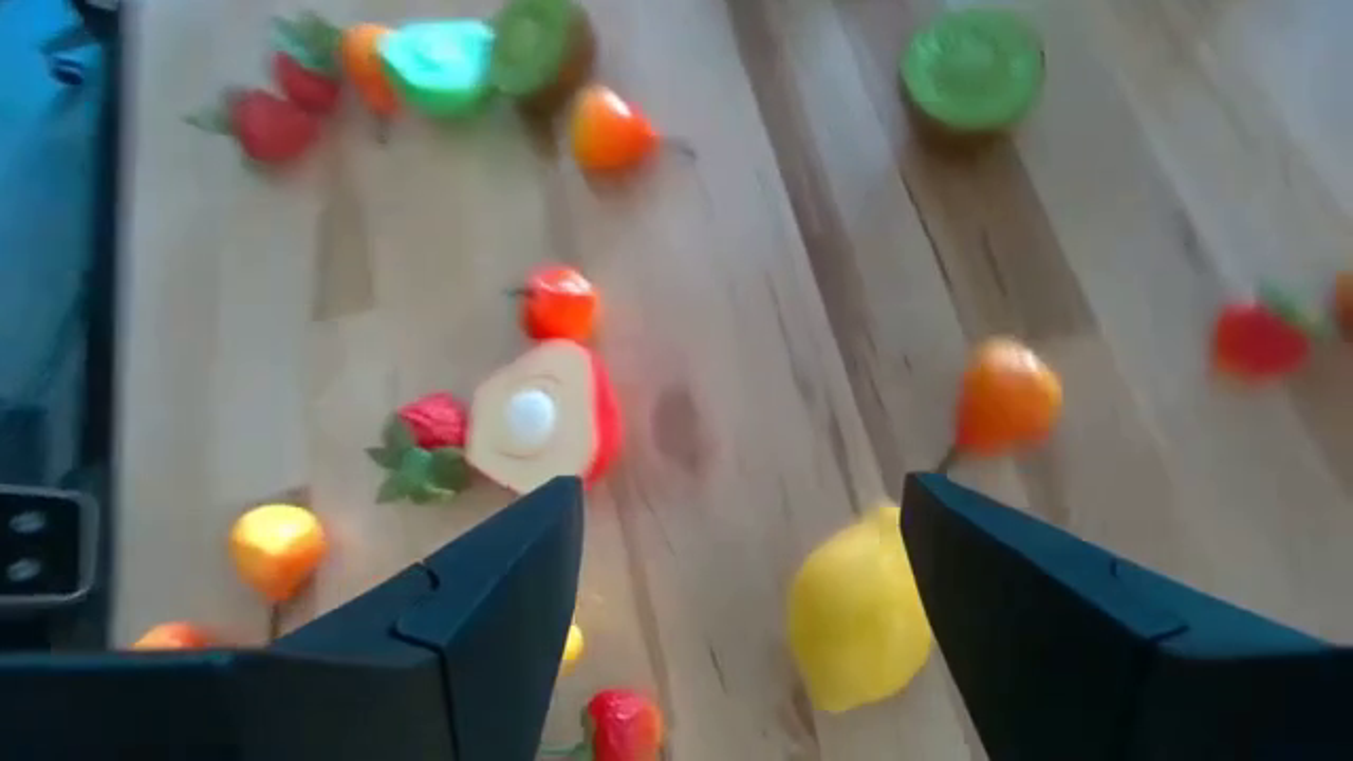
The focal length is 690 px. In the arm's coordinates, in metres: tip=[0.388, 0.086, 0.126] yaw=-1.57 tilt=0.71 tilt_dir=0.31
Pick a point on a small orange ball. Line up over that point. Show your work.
Small orange ball: pixel (1011, 383)
Spot straight below the gripper: (818, 550)
Error right in the image ≈ 0.063 m
Error up in the image ≈ 0.051 m
Image right, in the arm's axes = (cos(yaw), sin(yaw)) = (cos(-1.57), sin(-1.57)) = (0.001, -1.000)
Image up, in the arm's axes = (-sin(yaw), cos(yaw)) = (1.000, 0.001)
Move = error right × image right + error up × image up = 0.063 × (0.001, -1.000) + 0.051 × (1.000, 0.001) = (0.051, -0.063) m
New position = tip + move = (0.388, 0.086) + (0.051, -0.063) = (0.439, 0.023) m
Distance to move = √(0.051² + (-0.063)²) = 0.081 m
Lined up before moving (within 0.02 m)? 0.081 ≥ 0.02, so no
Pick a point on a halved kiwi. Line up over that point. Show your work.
Halved kiwi: pixel (552, 49)
Spot straight below the gripper: (818, 550)
Error right in the image ≈ -0.093 m
Error up in the image ≈ 0.196 m
Image right, in the arm's axes = (cos(yaw), sin(yaw)) = (cos(-1.57), sin(-1.57)) = (0.001, -1.000)
Image up, in the arm's axes = (-sin(yaw), cos(yaw)) = (1.000, 0.001)
Move = error right × image right + error up × image up = -0.093 × (0.001, -1.000) + 0.196 × (1.000, 0.001) = (0.196, 0.093) m
New position = tip + move = (0.388, 0.086) + (0.196, 0.093) = (0.584, 0.179) m
Distance to move = √(0.196² + 0.093²) = 0.217 m
Lined up before moving (within 0.02 m)? 0.217 ≥ 0.02, so no
